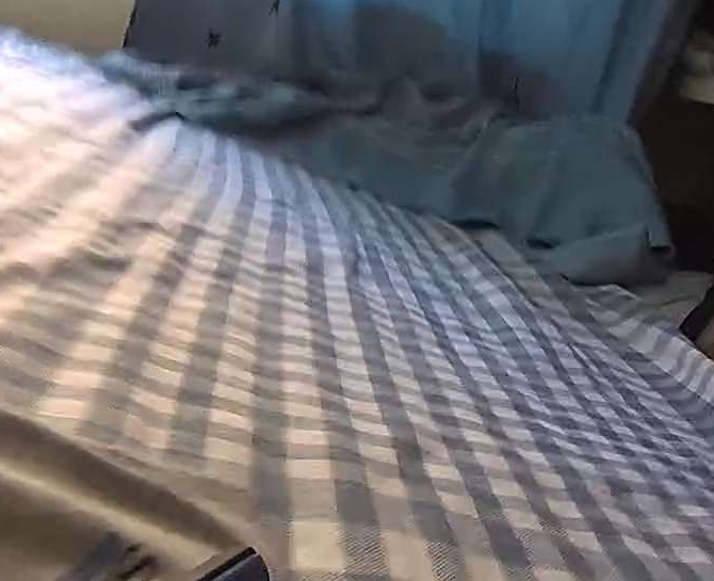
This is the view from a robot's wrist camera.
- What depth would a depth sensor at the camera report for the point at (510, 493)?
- That's 32.1 centimetres.
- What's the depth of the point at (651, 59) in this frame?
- It's roughly 128.2 centimetres from the lens.
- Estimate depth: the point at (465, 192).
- Approximately 114.4 centimetres.
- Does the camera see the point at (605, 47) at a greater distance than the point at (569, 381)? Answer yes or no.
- yes
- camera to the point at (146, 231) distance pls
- 49.1 centimetres or so.
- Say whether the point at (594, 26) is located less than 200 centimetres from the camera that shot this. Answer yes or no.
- yes
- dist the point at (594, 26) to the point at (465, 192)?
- It's about 50.3 centimetres.
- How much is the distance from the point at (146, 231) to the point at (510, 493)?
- Around 28.7 centimetres.
